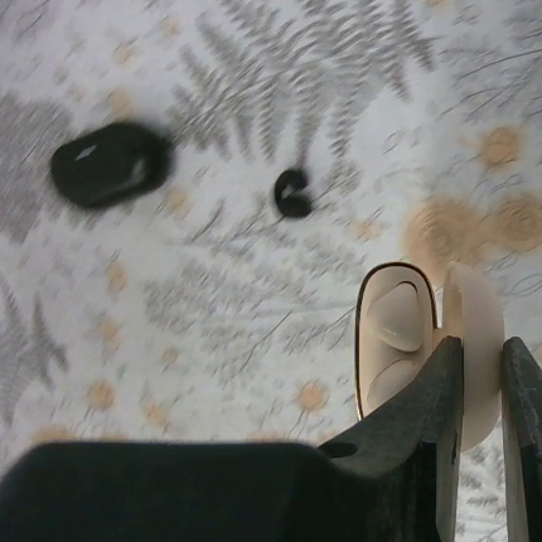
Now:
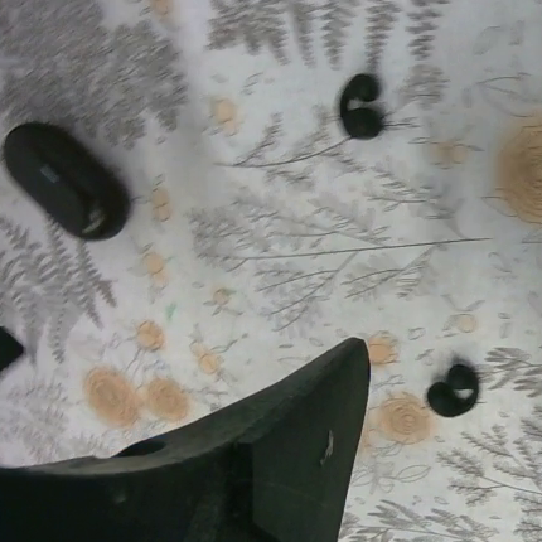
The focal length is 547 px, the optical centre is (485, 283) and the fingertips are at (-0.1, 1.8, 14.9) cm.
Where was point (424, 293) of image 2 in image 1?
[347, 345]
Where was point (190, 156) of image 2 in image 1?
[144, 235]
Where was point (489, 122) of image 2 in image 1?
[397, 205]
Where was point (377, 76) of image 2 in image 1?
[305, 170]
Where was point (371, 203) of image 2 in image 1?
[301, 272]
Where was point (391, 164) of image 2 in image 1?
[318, 239]
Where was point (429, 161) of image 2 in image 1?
[349, 237]
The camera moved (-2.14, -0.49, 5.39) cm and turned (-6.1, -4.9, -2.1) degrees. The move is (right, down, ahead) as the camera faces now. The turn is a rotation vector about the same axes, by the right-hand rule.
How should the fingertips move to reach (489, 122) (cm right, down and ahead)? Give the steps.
In image 1: (397, 205)
Lens distortion: small
Corrected for the turn = (397, 205) rotated by (6.1, 4.9, 2.1) degrees = (447, 143)
Shift in x = 447 − 489 = -42 px
Pixels from centre = 447 − 485 = -38 px
Depth = (focal length × move right − pixels from centre × move ahead) ÷ shift = (547 × (-2.14) − (-38) × 5.39) ÷ (-42) = (-1170.58 − (-204.82)) ÷ (-42) = -965.76 ÷ (-42) = 23.0 cm
Right of the camera = (x − centre x) × depth ÷ focal length = (489 − 485) × 23.0 ÷ 547 = 0.2 cm
Down from the camera = (y − centre y) × depth ÷ focal length = (122 − 283) × 23.0 ÷ 547 = -6.8 cm
From the fingertips = (right, down, depth) − fingertips = (0.2, -6.8, 23.0) − (-0.1, 1.8, 14.9) = (0.3, -8.6, 8.1) cm
If I closed now, would that point be between the fingertips? no
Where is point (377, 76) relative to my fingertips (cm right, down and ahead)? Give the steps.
In image 1: (305, 170)
Lens distortion: small
Corrected for the turn = (305, 170) rotated by (6.1, 4.9, 2.1) degrees = (357, 105)
Shift in y = 105 − 76 = 29 px
Pixels from centre = 105 − 283 = -178 px
Depth = (focal length × move down − pixels from centre × move ahead) ÷ shift = (547 × (-0.49) − (-178) × 5.39) ÷ 29 = (-268.03 − (-959.42)) ÷ 29 = 691.39 ÷ 29 = 23.8 cm
Right of the camera = (x − centre x) × depth ÷ focal length = (377 − 485) × 23.8 ÷ 547 = -4.7 cm
Down from the camera = (y − centre y) × depth ÷ focal length = (76 − 283) × 23.8 ÷ 547 = -9.0 cm
From the fingertips = (right, down, depth) − fingertips = (-4.7, -9.0, 23.8) − (-0.1, 1.8, 14.9) = (-4.6, -10.8, 8.9) cm
If I closed now, would that point be between the fingertips? no
